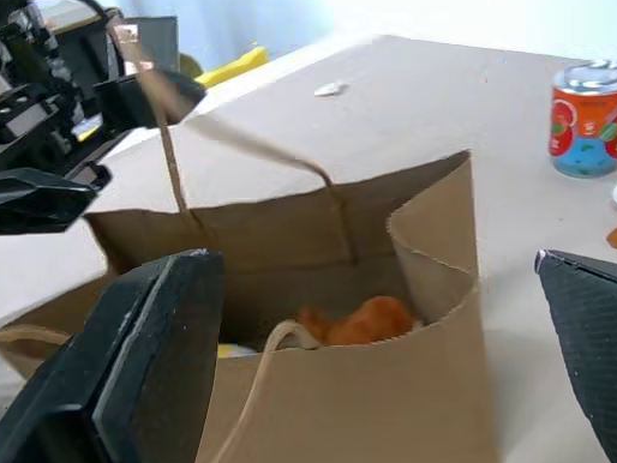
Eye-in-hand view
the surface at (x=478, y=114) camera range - 54.7 centimetres
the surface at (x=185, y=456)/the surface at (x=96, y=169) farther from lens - the surface at (x=96, y=169)
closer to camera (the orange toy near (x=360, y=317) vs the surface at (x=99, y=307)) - the surface at (x=99, y=307)
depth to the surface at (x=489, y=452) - 22.1 centimetres
